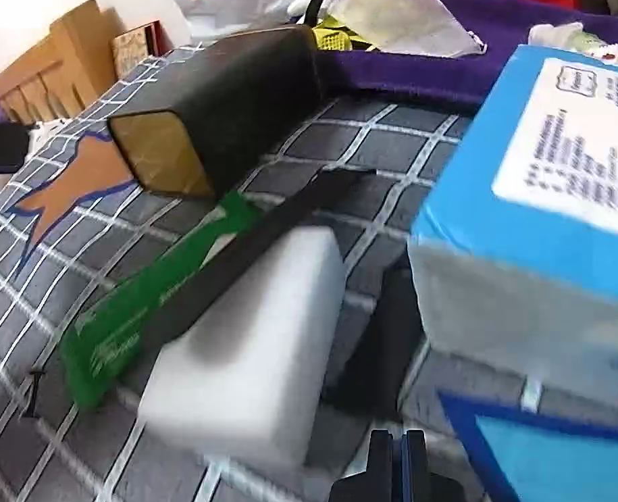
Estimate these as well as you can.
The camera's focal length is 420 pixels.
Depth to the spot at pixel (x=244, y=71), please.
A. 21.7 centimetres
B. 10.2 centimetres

A

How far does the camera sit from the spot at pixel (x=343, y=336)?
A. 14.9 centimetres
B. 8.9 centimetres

A

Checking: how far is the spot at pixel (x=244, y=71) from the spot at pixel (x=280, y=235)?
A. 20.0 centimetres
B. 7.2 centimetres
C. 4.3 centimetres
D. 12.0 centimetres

D

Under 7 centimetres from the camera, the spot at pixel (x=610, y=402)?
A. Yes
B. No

B

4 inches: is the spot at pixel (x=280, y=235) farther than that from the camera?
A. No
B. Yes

B

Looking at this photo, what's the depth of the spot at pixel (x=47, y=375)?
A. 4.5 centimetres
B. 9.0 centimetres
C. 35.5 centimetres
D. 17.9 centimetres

D

